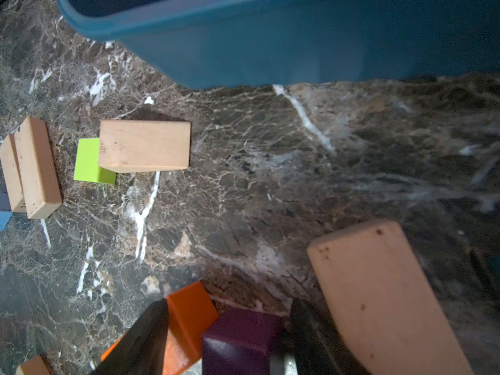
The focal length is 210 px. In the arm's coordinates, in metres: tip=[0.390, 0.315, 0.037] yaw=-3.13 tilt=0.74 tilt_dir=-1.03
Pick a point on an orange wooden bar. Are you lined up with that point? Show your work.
Orange wooden bar: pixel (189, 311)
Where the gripper would land if it went straight down: (243, 299)
Gap right in the image ~ -0.019 m
Gap up in the image ~ -0.002 m
Image right, in the arm's axes = (cos(yaw), sin(yaw)) = (cos(-3.13), sin(-3.13)) = (-1.000, -0.012)
Image up, in the arm's axes = (-sin(yaw), cos(yaw)) = (0.012, -1.000)
Move = gap right * image right + gap up * image up = -0.019 * (-1.000, -0.012) + (-0.002) * (0.012, -1.000) = (0.019, 0.002) m
Goal = tip + move = (0.390, 0.315) + (0.019, 0.002) = (0.409, 0.317) m
Distance to move = sqrt(0.019**2 + 0.002**2) = 0.019 m
Lined up (within 0.02 m)? 0.019 < 0.02, so yes
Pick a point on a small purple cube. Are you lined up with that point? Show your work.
Small purple cube: pixel (238, 338)
Where the gripper would land if it went straight down: (243, 299)
Gap right in the image ~ 0.008 m, after correcting for the viewing angle (in raw pixels, the point is left of the landing spot)
Gap up in the image ~ -0.005 m
Image right, in the arm's axes = (cos(yaw), sin(yaw)) = (cos(-3.13), sin(-3.13)) = (-1.000, -0.012)
Image up, in the arm's axes = (-sin(yaw), cos(yaw)) = (0.012, -1.000)
Move = gap right * image right + gap up * image up = 0.008 * (-1.000, -0.012) + (-0.005) * (0.012, -1.000) = (-0.008, 0.005) m
Goal = tip + move = (0.390, 0.315) + (-0.008, 0.005) = (0.382, 0.320) m
Distance to move = sqrt((-0.008)**2 + 0.005**2) = 0.009 m
Lined up (within 0.02 m)? 0.009 < 0.02, so yes
